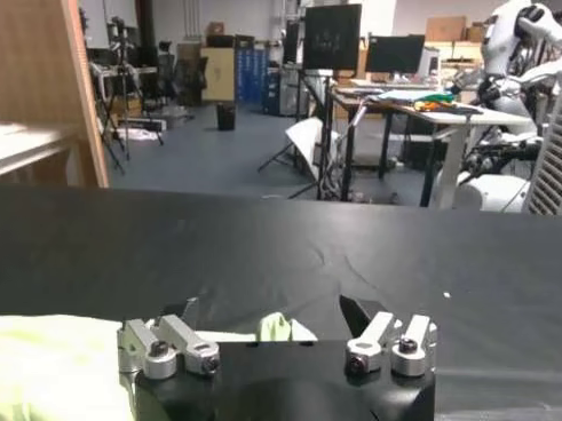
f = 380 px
Q1. What depth does the camera see the spot at x=322, y=233 at? No need to be exact.
A1. Around 0.5 metres

Q2. What's the extra depth of the spot at x=176, y=143 beyond the spot at x=387, y=97? No need to be exact.
A2. Around 2.5 metres

Q3. What's the camera depth reading for the spot at x=519, y=347? No need to be exact.
A3. Around 0.3 metres

Q4. Estimate the camera's range to the spot at x=316, y=34. No need to be exact.
A4. Around 2.1 metres

Q5. In this image, is the spot at x=32, y=100 over 0.8 metres away from the camera? Yes or no?
A5. Yes

Q6. From the camera, how far is the spot at x=56, y=125? No need to be exact.
A6. Around 1.2 metres

Q7. How distant is the spot at x=387, y=97 from the spot at x=176, y=143? No need to be exact.
A7. Around 3.1 metres

Q8. If I drew a straight line from the spot at x=56, y=125 to the spot at x=316, y=34, how long would it be? No need to be exact.
A8. Around 1.5 metres

